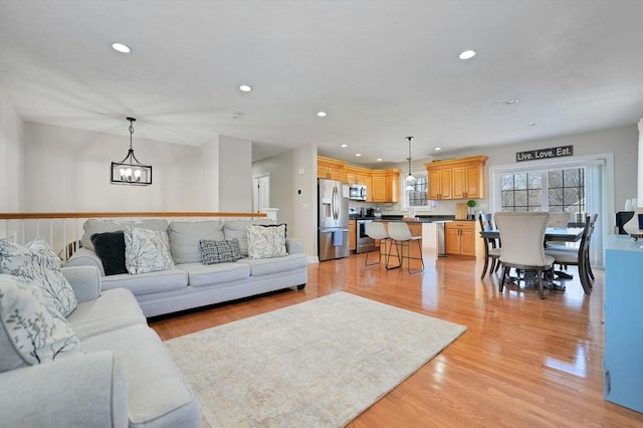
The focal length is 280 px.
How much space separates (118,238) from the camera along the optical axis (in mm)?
2732

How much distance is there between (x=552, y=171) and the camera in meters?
5.63

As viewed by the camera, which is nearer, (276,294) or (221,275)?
(221,275)

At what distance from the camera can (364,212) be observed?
8.05m

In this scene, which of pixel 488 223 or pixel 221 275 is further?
pixel 488 223

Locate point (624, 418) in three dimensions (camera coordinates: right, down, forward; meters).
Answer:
(1.55, 1.04, 1.42)

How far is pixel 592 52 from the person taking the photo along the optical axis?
2.56 m

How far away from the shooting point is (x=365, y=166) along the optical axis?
345 inches

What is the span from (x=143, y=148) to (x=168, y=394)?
5824 mm

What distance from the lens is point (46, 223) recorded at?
455cm

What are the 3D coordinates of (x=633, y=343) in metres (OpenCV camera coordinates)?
(1.66, 0.69, 1.48)

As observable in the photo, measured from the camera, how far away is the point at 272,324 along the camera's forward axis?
102 inches

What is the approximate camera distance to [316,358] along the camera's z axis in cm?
198

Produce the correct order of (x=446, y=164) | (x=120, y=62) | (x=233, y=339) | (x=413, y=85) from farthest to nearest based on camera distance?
(x=446, y=164) → (x=413, y=85) → (x=120, y=62) → (x=233, y=339)

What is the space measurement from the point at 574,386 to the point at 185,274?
10.4ft

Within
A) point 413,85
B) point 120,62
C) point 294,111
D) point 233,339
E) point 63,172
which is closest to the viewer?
point 233,339

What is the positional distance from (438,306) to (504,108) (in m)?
2.95

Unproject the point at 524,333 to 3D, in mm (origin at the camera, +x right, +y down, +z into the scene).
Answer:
(1736, 1016, 2365)

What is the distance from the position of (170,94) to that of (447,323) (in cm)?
403

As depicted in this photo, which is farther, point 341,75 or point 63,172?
point 63,172

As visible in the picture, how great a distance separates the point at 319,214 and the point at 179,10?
4451 mm

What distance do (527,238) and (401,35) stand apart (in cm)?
272

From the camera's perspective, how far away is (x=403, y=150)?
6.52 meters
